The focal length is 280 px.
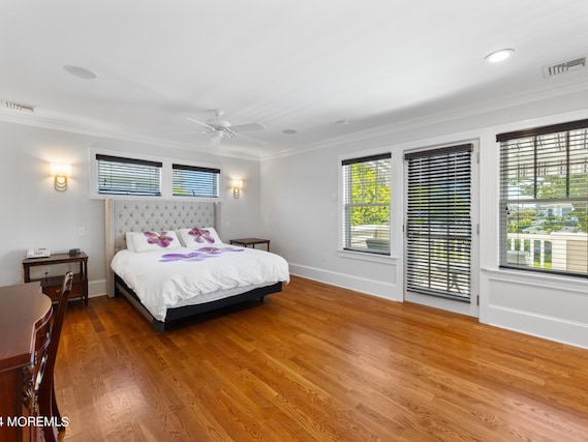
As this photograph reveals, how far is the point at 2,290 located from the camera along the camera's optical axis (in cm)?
169

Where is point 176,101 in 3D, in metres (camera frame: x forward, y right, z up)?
(3.27, -1.35, 1.36)

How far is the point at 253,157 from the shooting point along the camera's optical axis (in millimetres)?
6286

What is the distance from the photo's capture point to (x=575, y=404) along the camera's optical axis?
1.92 meters

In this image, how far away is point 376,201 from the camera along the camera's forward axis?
442 centimetres

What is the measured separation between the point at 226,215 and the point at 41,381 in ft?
15.1

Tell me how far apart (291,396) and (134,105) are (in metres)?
3.47

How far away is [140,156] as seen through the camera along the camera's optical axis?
4.74 metres

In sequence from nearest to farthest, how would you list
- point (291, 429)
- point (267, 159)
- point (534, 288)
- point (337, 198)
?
point (291, 429) < point (534, 288) < point (337, 198) < point (267, 159)

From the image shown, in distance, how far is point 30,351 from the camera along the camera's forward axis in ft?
3.08

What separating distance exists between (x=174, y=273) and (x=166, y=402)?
4.14 ft

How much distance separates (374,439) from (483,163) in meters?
3.10

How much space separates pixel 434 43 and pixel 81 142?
466cm

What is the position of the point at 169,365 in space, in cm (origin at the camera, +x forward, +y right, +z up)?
(241, -105, -122)

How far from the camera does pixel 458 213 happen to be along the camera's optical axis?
3574 mm

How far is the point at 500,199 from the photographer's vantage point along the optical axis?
10.6 ft

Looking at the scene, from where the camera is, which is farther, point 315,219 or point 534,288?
point 315,219

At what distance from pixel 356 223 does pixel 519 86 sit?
2654mm

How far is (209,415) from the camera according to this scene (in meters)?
1.84

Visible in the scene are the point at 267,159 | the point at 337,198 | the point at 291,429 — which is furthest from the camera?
the point at 267,159

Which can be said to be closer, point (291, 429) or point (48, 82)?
point (291, 429)

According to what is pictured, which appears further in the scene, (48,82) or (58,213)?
(58,213)

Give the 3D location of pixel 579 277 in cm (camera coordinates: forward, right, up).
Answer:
(274, 278, -55)
